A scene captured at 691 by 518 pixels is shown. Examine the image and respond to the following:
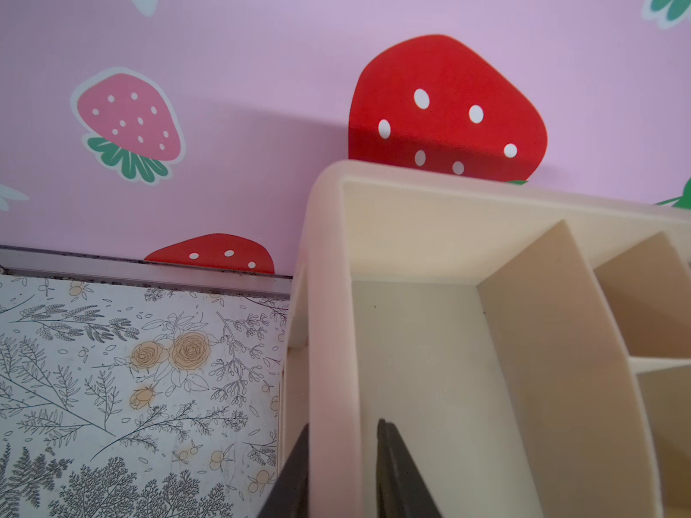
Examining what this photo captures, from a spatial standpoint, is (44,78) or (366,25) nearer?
(366,25)

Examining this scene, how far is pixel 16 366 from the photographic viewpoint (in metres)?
0.27

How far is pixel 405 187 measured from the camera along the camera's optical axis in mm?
116

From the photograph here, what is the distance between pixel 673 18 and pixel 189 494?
0.47 metres

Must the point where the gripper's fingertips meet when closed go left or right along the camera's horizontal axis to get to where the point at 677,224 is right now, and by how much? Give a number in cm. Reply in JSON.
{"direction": "right", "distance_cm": 17.5}

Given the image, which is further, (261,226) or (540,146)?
(261,226)

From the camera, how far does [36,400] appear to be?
0.26 m

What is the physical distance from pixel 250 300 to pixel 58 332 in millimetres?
181

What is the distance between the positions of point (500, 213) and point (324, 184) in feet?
0.27

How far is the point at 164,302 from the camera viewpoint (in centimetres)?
32.6

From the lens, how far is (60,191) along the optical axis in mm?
271

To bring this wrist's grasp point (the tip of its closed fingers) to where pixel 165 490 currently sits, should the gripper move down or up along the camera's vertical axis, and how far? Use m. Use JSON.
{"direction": "down", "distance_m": 0.137}

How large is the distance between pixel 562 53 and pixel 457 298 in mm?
161

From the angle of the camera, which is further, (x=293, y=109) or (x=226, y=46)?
(x=293, y=109)

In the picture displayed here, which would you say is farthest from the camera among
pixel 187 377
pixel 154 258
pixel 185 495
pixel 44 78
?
pixel 154 258

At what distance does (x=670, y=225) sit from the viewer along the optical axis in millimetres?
151

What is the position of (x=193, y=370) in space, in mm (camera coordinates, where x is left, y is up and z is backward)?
(157, -108, -301)

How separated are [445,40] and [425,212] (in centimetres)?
12.1

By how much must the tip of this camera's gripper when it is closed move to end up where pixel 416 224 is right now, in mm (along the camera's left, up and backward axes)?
(-31, 69, -42)

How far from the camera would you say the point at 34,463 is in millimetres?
242

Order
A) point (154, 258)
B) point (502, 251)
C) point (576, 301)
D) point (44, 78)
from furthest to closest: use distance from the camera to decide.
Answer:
point (154, 258) > point (44, 78) > point (502, 251) > point (576, 301)

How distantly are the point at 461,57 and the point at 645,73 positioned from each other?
0.414 ft

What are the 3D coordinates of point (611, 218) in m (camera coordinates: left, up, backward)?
(-0.135, 0.019, -0.143)

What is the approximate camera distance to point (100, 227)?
30.9cm

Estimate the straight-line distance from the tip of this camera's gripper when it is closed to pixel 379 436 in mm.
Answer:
15

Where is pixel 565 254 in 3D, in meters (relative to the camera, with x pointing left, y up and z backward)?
(-0.106, 0.002, -0.137)

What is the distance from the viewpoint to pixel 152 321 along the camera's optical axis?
1.033 ft
